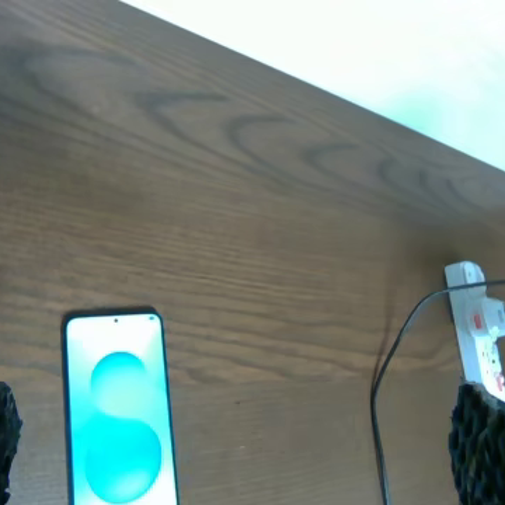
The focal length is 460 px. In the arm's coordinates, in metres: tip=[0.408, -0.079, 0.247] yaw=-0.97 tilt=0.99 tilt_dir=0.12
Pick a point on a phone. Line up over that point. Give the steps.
Phone: pixel (119, 435)
Spot straight below the gripper: (9, 423)
Error right in the image ≈ 0.070 m
Error up in the image ≈ -0.006 m
Image right, in the arm's axes = (cos(yaw), sin(yaw)) = (cos(-0.97), sin(-0.97)) = (0.565, -0.825)
Image up, in the arm's axes = (-sin(yaw), cos(yaw)) = (0.825, 0.565)
Move = error right · image right + error up · image up = 0.070 · (0.565, -0.825) + (-0.006) · (0.825, 0.565) = (0.035, -0.061) m
Goal = tip + move = (0.408, -0.079) + (0.035, -0.061) = (0.443, -0.140) m
Length of the move = √(0.035² + (-0.061)²) = 0.070 m
Lined up before the move (within 0.02 m)? 0.070 ≥ 0.02, so no
